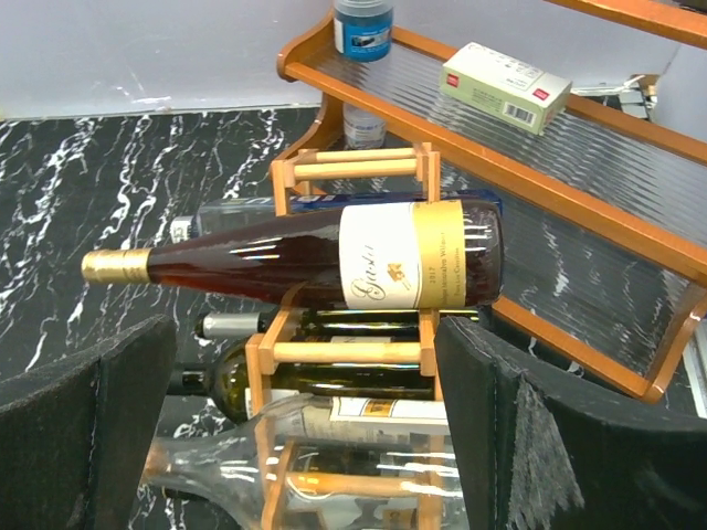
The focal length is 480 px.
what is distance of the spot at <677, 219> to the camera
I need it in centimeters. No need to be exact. 41 centimeters
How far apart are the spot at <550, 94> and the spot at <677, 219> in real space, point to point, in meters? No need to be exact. 0.15 meters
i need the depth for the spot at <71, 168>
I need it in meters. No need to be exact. 0.74 meters
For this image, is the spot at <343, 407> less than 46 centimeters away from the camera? Yep
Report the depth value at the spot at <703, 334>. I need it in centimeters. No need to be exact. 53 centimeters
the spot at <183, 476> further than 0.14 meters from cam Yep
